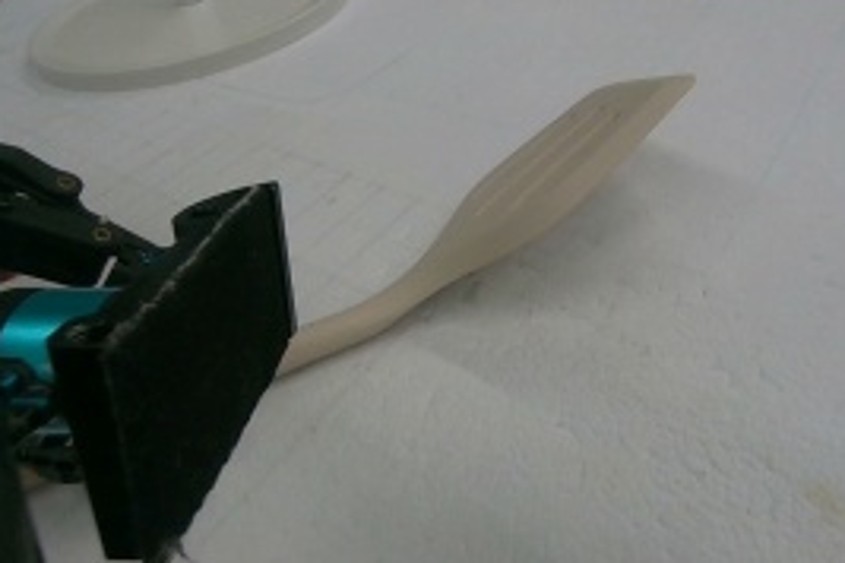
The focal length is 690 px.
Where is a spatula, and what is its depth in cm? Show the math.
Position in the image: (564, 169)
Edge pixels: (325, 359), (670, 77)
Size in the image = √((670 - 325)² + (359 - 77)²) = 446 px
True size ≈ 14.1 cm
Distance from the camera = focal length × true size / size in the image = 690 × 14.1 / 446 = 21.8 cm
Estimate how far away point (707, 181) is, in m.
0.258
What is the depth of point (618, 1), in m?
0.400
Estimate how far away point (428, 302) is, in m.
0.227
